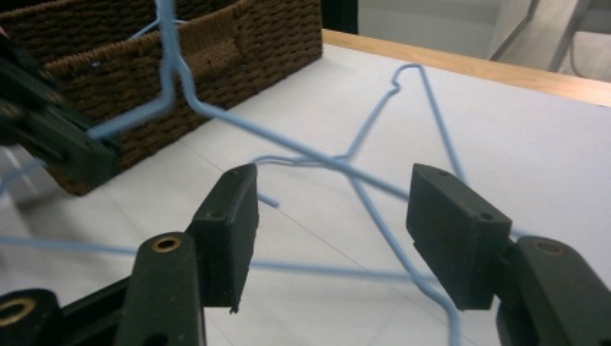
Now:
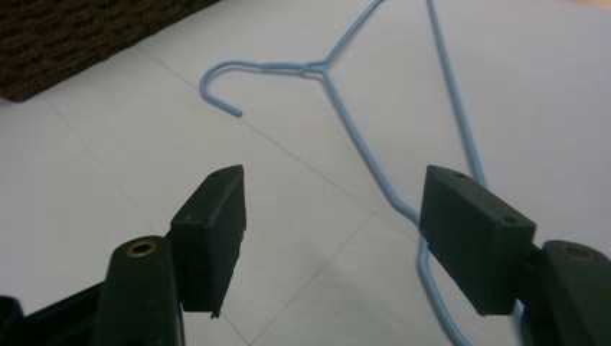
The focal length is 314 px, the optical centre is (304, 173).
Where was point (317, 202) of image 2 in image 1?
[354, 289]
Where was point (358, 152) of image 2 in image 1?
[384, 239]
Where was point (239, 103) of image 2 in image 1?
[275, 194]
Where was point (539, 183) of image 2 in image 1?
hidden
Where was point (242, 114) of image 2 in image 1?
[279, 205]
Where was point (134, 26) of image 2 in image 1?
[179, 126]
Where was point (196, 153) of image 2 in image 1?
hidden
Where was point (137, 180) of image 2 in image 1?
hidden
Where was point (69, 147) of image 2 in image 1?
[127, 238]
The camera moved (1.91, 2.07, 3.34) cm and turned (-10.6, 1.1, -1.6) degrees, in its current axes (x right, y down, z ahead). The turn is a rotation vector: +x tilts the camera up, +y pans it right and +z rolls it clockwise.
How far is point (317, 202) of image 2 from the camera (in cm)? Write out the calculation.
In image 1: (354, 289)
Lens distortion: small
With the camera's turn undone = (354, 289) rotated by (10.6, -1.1, 1.6) degrees = (343, 227)
Shift in x = 343 - 317 = 26 px
Pixels from centre = 343 - 304 = 39 px
Depth = (focal length * move right - pixels from centre * move ahead) / shift = (314 * 1.91 - 39 * 3.34) / 26 = (599.74 - 130.26) / 26 = 469.48 / 26 = 18.1 cm
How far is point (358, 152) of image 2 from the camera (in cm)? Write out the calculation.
In image 1: (384, 239)
Lens distortion: small
With the camera's turn undone = (384, 239) rotated by (10.6, -1.1, 1.6) degrees = (375, 182)
Shift in y = 182 - 152 = 30 px
Pixels from centre = 182 - 173 = 9 px
Depth = (focal length * move down - pixels from centre * move ahead) / shift = (314 * 2.07 - 9 * 3.34) / 30 = (649.98 - 30.06) / 30 = 619.92 / 30 = 20.7 cm
